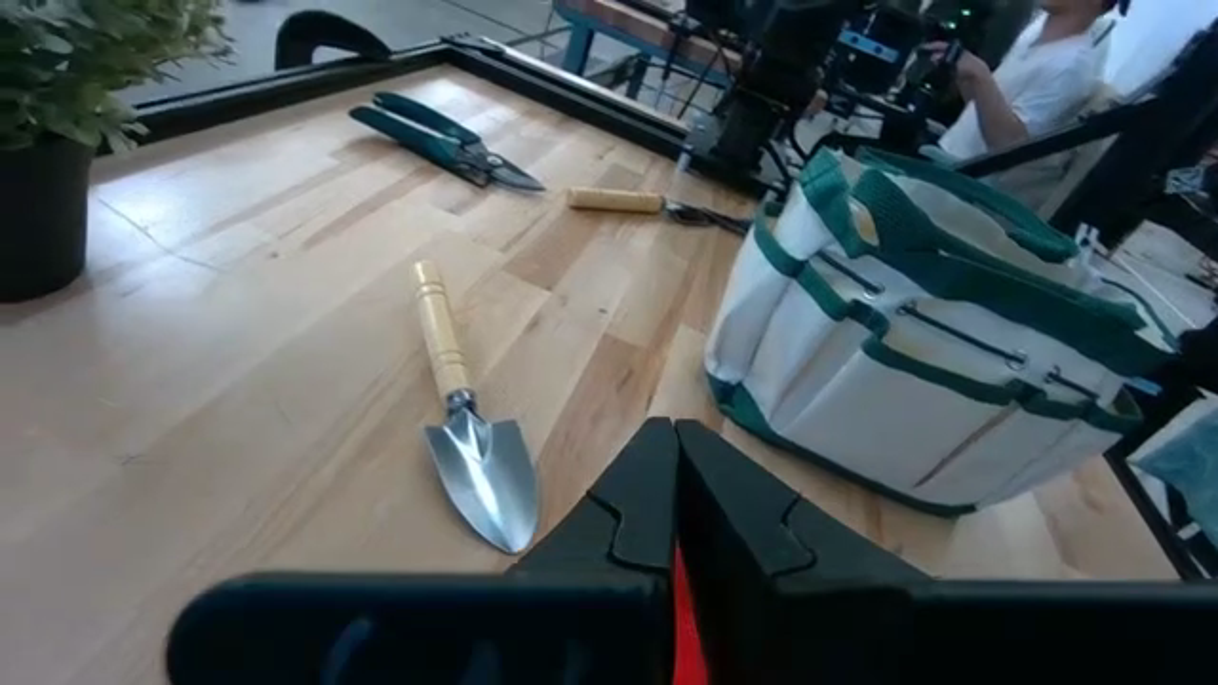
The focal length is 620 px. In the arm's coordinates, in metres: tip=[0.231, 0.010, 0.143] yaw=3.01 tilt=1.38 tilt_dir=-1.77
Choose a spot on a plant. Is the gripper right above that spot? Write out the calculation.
Plant: pixel (86, 48)
Where the gripper would land: below the image
Error right in the image ≈ -0.192 m
Error up in the image ≈ 0.137 m
Image right, in the arm's axes = (cos(yaw), sin(yaw)) = (cos(3.01), sin(3.01)) = (-0.991, 0.131)
Image up, in the arm's axes = (-sin(yaw), cos(yaw)) = (-0.131, -0.991)
Move = error right × image right + error up × image up = -0.192 × (-0.991, 0.131) + 0.137 × (-0.131, -0.991) = (0.172, -0.161) m
Goal = tip + move = (0.231, 0.010) + (0.172, -0.161) = (0.403, -0.151) m
Distance to move = √(0.172² + (-0.161)²) = 0.236 m
Lined up (within 0.02 m)? 0.236 ≥ 0.02, so no
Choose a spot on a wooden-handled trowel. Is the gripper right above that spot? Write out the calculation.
Wooden-handled trowel: pixel (480, 453)
Where the gripper would land: below the image
Error right in the image ≈ -0.029 m
Error up in the image ≈ 0.125 m
Image right, in the arm's axes = (cos(yaw), sin(yaw)) = (cos(3.01), sin(3.01)) = (-0.991, 0.131)
Image up, in the arm's axes = (-sin(yaw), cos(yaw)) = (-0.131, -0.991)
Move = error right × image right + error up × image up = -0.029 × (-0.991, 0.131) + 0.125 × (-0.131, -0.991) = (0.012, -0.128) m
Goal = tip + move = (0.231, 0.010) + (0.012, -0.128) = (0.243, -0.118) m
Distance to move = √(0.012² + (-0.128)²) = 0.129 m
Lined up (within 0.02 m)? 0.129 ≥ 0.02, so no
